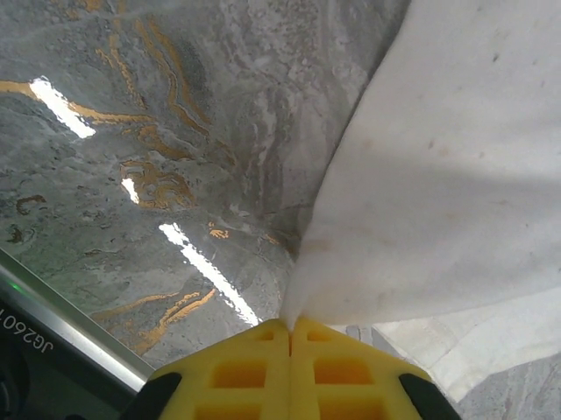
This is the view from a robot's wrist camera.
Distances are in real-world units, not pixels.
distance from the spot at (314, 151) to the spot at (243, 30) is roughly 44mm
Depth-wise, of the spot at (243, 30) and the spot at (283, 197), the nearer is the spot at (243, 30).
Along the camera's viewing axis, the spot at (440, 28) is 111mm out.
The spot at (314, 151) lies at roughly 120mm from the camera.
